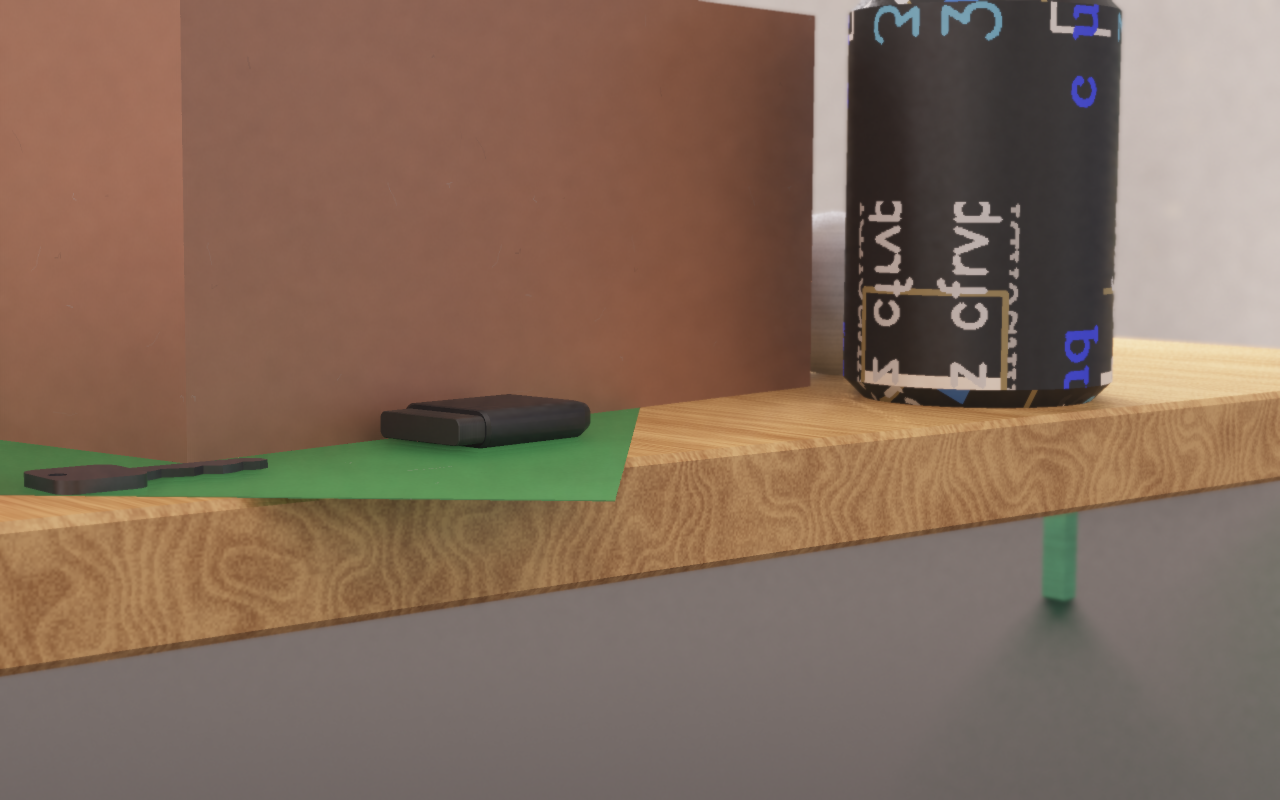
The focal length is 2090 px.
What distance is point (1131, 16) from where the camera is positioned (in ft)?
16.772

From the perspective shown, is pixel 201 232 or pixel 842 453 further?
pixel 842 453

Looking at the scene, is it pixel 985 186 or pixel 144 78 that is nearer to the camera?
pixel 144 78

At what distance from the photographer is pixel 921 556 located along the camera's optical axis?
4209mm

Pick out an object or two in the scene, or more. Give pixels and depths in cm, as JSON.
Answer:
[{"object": "key", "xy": [126, 476], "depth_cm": 43.7}]

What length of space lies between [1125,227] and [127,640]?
16.230ft

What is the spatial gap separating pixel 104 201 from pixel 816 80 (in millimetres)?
4158

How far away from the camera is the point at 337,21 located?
1.669 feet

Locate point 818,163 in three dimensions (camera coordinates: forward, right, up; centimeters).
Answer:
(458.9, 39.2, 51.9)

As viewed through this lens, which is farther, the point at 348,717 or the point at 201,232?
the point at 348,717

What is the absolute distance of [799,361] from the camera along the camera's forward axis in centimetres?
67.9

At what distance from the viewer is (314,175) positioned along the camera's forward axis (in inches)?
19.92

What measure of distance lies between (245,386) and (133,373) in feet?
0.086

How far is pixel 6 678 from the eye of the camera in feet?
10.196

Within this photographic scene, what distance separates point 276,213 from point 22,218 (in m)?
0.067

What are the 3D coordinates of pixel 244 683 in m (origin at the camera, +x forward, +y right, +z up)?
(3.085, -0.584, -0.419)

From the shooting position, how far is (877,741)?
2.778m

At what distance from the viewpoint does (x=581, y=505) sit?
487 millimetres
